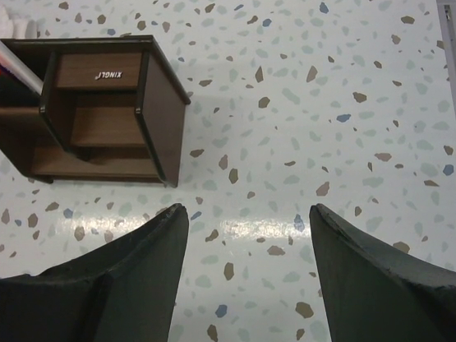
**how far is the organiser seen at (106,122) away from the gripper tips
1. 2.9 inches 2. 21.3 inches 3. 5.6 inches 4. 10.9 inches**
4

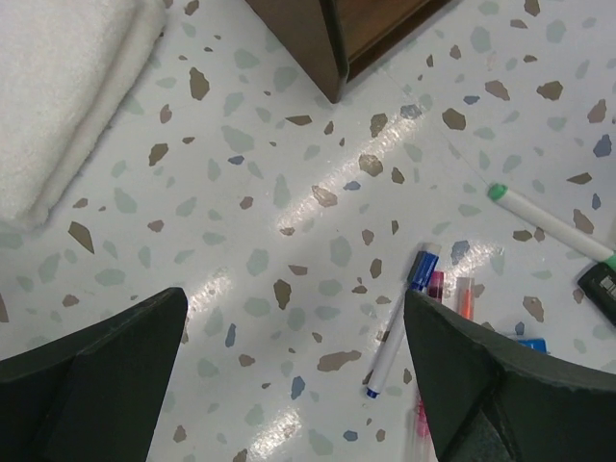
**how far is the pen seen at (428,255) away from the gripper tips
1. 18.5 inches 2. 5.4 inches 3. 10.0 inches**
2

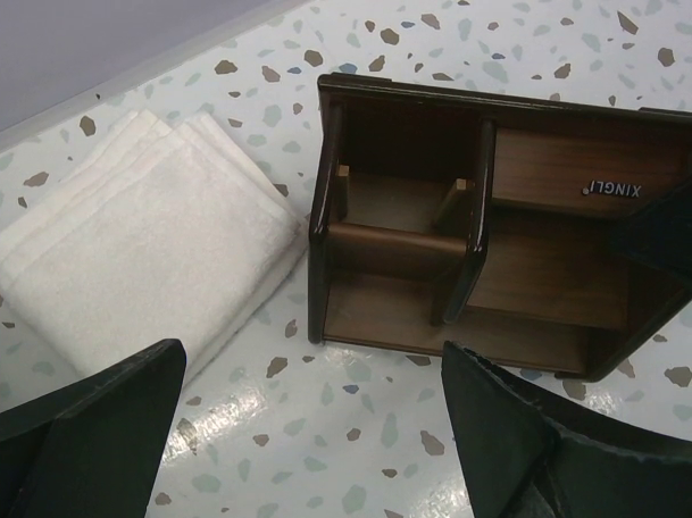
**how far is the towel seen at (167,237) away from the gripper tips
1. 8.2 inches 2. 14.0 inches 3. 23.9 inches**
1

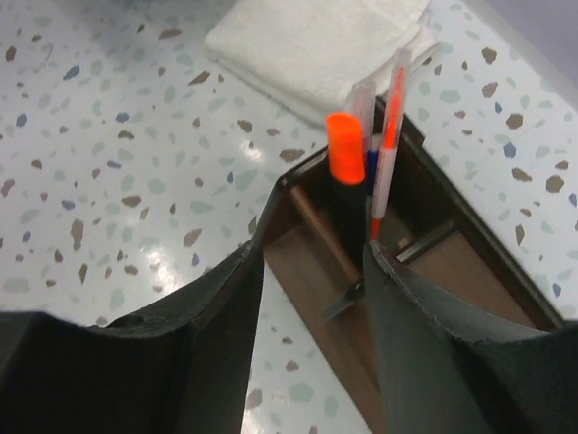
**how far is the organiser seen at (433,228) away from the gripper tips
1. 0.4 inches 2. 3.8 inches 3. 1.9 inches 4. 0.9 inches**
2

